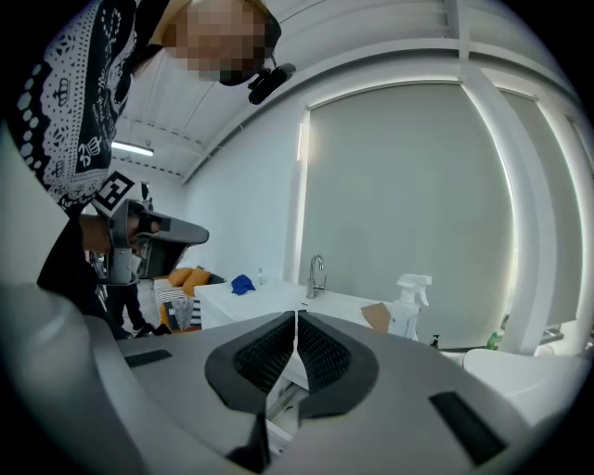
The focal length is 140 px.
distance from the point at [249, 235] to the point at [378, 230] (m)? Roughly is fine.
1.05
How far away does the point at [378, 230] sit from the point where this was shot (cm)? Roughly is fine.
80
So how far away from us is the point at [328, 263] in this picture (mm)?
967
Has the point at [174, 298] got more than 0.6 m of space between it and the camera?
yes
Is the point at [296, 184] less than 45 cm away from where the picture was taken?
no
